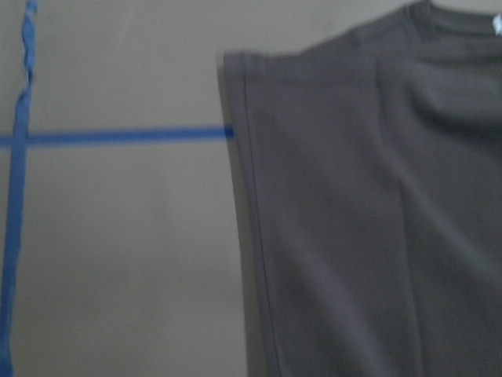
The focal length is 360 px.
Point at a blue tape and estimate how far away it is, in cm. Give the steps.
Location: (159, 133)
Edges: (27, 139), (233, 131)
Size in pixels = √((233 - 27)² + (139 - 131)²) = 206 px
Real size ≈ 13.8 cm
Depth = focal length · real size / size in pixels = 360 · 13.8 / 206 = 24.1 cm
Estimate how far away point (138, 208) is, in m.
0.240
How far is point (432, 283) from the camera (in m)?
0.246
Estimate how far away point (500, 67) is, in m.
0.293
